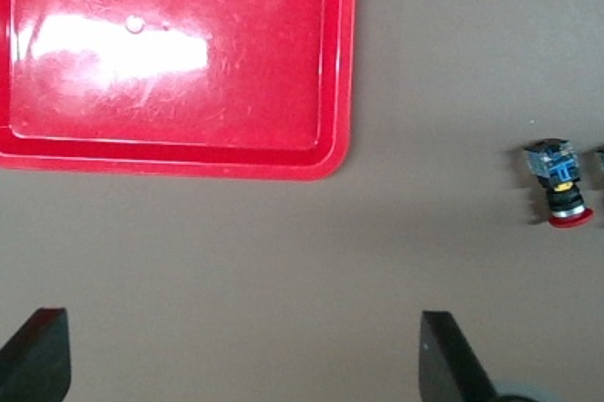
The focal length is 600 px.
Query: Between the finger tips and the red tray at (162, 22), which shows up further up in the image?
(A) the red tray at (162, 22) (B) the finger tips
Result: (A)
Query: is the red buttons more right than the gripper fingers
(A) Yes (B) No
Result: (A)
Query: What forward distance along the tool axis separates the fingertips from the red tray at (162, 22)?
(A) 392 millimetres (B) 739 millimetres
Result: (A)
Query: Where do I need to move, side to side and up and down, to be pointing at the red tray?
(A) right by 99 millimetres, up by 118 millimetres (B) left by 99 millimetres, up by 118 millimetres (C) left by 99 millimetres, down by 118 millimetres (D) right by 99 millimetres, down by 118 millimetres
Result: (B)
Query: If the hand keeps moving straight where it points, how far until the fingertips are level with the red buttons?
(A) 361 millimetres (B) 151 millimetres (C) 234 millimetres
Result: (A)
